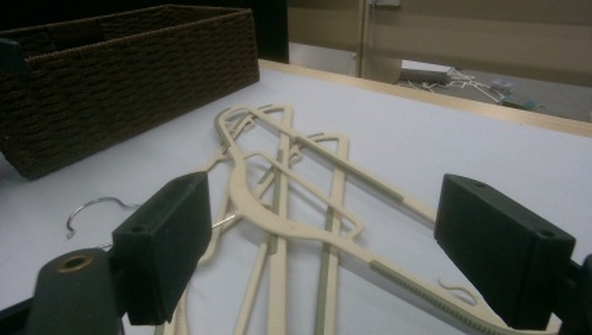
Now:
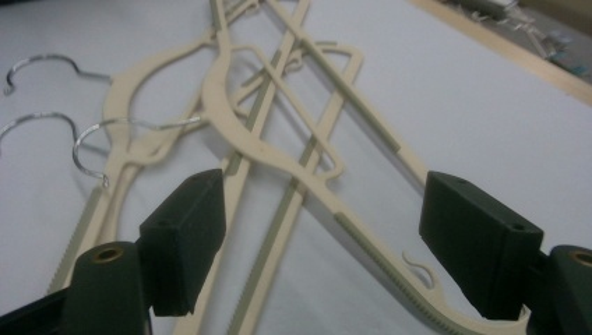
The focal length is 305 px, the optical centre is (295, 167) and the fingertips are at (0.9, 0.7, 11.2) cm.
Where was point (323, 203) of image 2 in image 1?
[356, 256]
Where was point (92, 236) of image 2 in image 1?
out of view
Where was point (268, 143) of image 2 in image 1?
[295, 221]
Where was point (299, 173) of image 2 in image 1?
[328, 238]
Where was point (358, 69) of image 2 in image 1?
[347, 147]
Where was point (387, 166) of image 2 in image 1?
[398, 215]
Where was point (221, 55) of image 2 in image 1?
[237, 163]
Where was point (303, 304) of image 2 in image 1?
out of view
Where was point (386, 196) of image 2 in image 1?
[406, 238]
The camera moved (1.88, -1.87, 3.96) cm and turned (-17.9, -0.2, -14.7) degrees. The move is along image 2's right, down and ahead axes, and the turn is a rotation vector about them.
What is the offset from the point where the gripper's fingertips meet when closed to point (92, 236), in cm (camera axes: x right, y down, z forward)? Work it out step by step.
Match in image 1: out of view, so can't triangulate
Estimated depth ≈ 17.0 cm
Right of the camera = (x − centre x) × depth / focal length = (92 − 295) × 17.0 / 305 = -11.3 cm
Down from the camera = (y − centre y) × depth / focal length = (236 − 167) × 17.0 / 305 = 3.8 cm
From the fingertips = (right, down, depth) − fingertips = (-11.3, 3.8, 17.0) − (0.9, 0.7, 11.2) = (-12.2, 3.1, 5.8) cm
Would the fingertips close on that exact spot? no
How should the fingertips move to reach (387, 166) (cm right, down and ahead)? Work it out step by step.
Match in image 1: (398, 215)
Lens distortion: small
With the camera's turn undone = (398, 215) rotated by (17.9, 0.2, 14.7) degrees = (395, 145)
Disparity in y = 145 − 166 = -21 px
Pixels from centre = 145 − 167 = -22 px
Depth = (focal length × move down − pixels from centre × move ahead) / disparity = (305 × (-1.87) − (-22) × 3.96) / (-21) = (-570.35 − (-87.12)) / (-21) = -483.23 / (-21) = 23.0 cm
Right of the camera = (x − centre x) × depth / focal length = (387 − 295) × 23.0 / 305 = 6.9 cm
Down from the camera = (y − centre y) × depth / focal length = (166 − 167) × 23.0 / 305 = -0.1 cm
From the fingertips = (right, down, depth) − fingertips = (6.9, -0.1, 23.0) − (0.9, 0.7, 11.2) = (6.0, -0.8, 11.8) cm
Would the fingertips close on that exact spot? no
